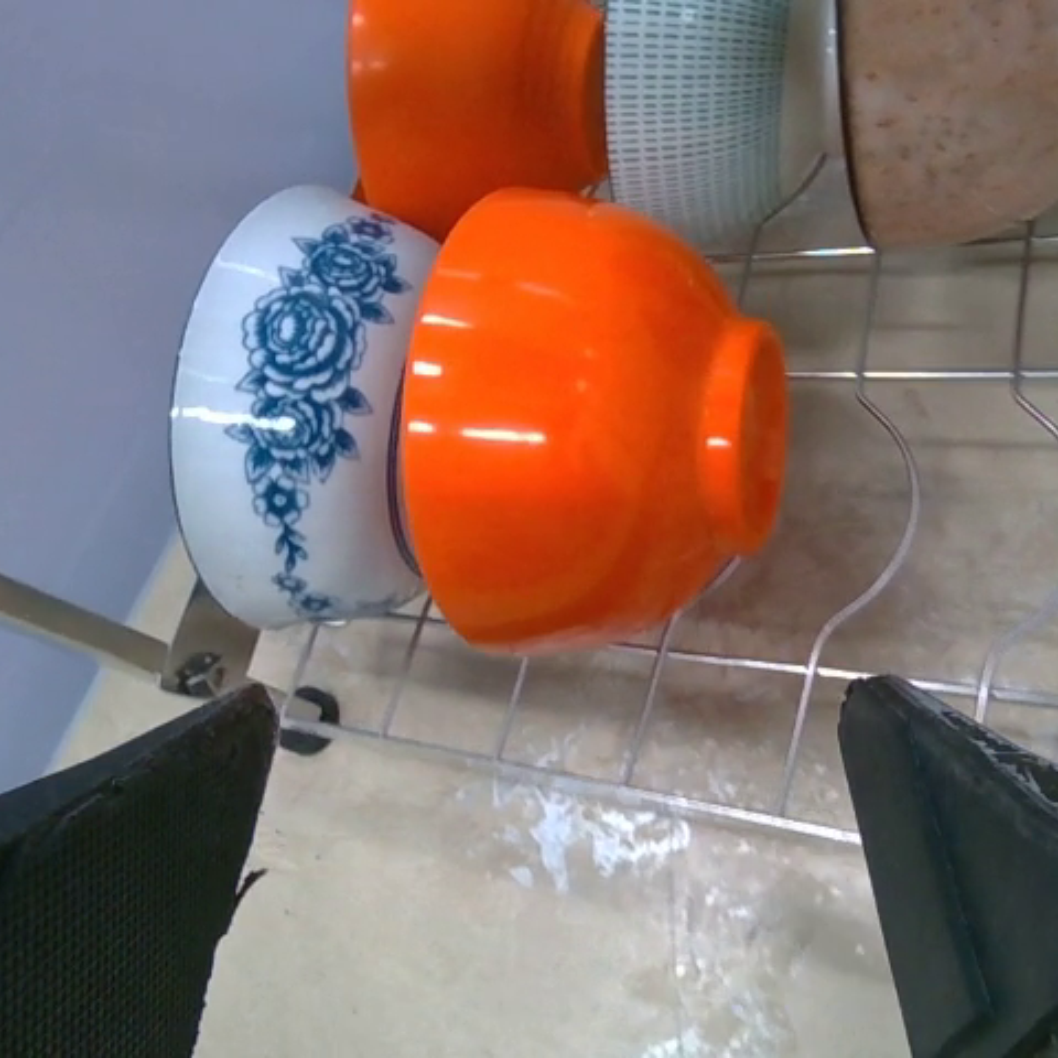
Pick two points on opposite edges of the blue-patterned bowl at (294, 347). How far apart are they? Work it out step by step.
Actual size ≈ 10.6 cm
Edges: (289, 624), (312, 188)
Apparent size = √((312 − 289)² + (624 − 188)²) = 437 px
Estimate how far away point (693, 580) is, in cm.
21.6
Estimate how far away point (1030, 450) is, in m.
0.27
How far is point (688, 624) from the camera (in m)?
0.29
